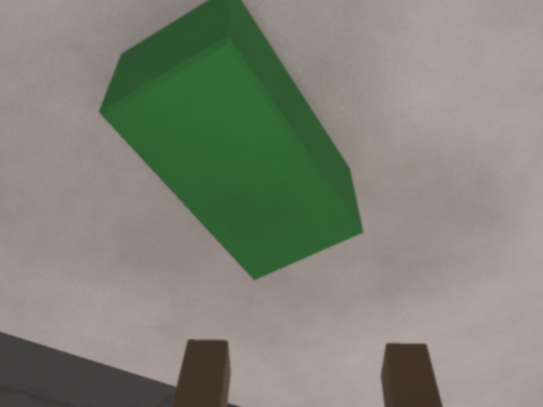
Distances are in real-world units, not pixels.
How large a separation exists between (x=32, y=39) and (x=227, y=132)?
0.060 m

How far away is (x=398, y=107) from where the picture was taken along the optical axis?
0.556 feet

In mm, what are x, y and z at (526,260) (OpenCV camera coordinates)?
(91, 21, 211)

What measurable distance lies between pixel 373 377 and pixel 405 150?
0.387 feet

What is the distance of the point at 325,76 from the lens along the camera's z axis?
16.3cm

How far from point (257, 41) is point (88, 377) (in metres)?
0.170

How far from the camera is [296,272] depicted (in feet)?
0.695

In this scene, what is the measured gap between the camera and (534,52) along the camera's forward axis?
0.523 ft

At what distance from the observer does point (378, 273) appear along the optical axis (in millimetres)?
213

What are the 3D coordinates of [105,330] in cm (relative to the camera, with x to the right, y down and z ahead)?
(-6.3, 4.9, 23.0)

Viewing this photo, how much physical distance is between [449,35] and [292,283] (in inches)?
4.03

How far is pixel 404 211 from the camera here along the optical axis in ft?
0.638

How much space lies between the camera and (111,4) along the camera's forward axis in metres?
0.149

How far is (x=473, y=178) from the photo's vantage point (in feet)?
0.612
